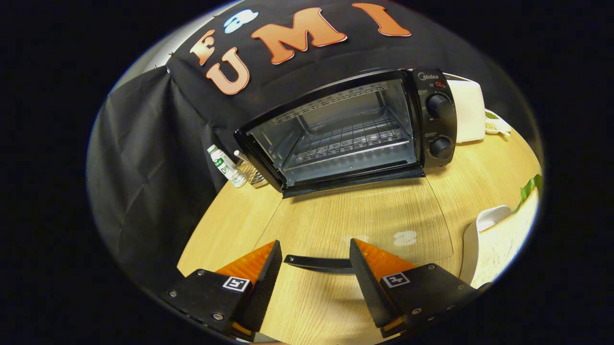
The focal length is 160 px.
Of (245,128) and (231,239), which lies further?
(231,239)

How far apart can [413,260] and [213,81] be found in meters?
1.063

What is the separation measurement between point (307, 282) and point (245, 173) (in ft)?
1.539

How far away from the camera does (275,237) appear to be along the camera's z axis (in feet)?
0.924

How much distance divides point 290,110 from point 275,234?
25.4 centimetres

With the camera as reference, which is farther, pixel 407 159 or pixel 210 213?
pixel 210 213

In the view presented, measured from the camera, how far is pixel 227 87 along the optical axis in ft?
1.937

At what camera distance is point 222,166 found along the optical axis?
17.89 inches

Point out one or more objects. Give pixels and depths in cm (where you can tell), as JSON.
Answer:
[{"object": "black toaster oven", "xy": [350, 129], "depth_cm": 37.6}, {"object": "pale speckled slab", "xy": [503, 244]}, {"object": "white plate", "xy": [472, 235]}, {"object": "small white bottle", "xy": [225, 165], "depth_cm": 45.5}, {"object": "white appliance", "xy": [467, 110]}, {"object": "wire holder", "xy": [252, 173]}]

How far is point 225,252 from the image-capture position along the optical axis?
12.09 inches

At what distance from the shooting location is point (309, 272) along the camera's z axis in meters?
0.195

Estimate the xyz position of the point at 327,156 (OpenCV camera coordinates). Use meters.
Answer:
(0.033, -0.054, 0.322)

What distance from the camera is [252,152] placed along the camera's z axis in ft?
0.831

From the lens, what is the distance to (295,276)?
19.7 cm

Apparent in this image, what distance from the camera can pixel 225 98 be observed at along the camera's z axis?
643 mm

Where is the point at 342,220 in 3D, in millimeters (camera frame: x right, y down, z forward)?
(50, 78, 248)

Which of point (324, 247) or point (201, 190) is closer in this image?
point (324, 247)

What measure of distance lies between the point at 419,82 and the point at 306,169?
0.276 metres
